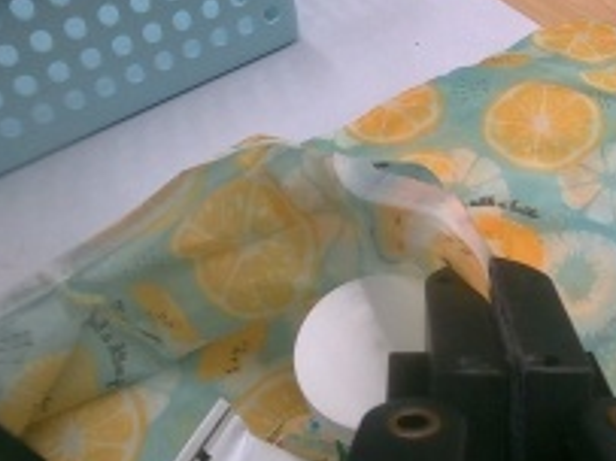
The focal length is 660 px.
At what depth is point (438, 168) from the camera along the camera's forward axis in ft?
0.937

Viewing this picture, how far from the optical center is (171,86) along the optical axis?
347mm

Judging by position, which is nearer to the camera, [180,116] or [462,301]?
[462,301]

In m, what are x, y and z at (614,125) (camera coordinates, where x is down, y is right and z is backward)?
(-0.047, 0.135, -0.276)

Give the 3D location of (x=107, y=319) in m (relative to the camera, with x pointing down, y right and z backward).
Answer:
(0.030, -0.064, -0.230)

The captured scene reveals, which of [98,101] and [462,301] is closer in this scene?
[462,301]

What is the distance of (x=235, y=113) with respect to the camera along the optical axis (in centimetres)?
34.0

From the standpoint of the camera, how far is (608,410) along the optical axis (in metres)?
0.068

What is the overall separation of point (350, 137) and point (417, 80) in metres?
0.057

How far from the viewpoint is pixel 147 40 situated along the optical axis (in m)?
0.326

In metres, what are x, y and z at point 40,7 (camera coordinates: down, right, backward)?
(-0.089, -0.105, -0.294)

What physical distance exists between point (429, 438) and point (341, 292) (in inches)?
3.72

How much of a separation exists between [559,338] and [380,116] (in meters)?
0.238

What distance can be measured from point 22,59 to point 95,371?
5.67 inches

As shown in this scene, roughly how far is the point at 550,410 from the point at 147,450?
0.182 m

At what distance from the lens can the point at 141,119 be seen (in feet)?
1.139

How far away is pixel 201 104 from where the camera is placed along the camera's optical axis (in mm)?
348

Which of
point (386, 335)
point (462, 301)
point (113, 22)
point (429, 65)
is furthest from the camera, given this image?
point (429, 65)

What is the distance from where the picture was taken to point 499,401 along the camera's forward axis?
0.077 metres

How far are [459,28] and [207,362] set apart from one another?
229mm

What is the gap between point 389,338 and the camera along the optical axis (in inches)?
5.68

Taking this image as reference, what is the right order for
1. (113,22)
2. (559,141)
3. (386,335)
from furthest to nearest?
(113,22)
(559,141)
(386,335)

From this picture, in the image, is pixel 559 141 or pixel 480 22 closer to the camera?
pixel 559 141
